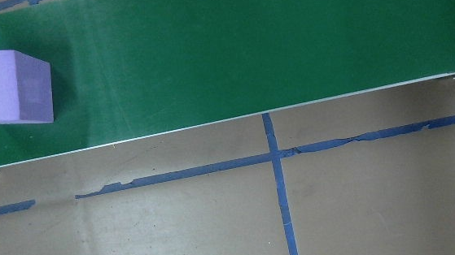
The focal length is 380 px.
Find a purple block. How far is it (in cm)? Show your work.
Location: (19, 84)
Edge pixels: (21, 53), (21, 123)
Size in the image = 123 - 53 = 70 px
Actual size ≈ 6.5 cm
Depth = focal length × actual size / size in the image = 380 × 6.5 / 70 = 35.3 cm
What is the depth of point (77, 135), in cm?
38.5
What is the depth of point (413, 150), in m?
0.446
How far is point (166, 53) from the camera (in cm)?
37.5
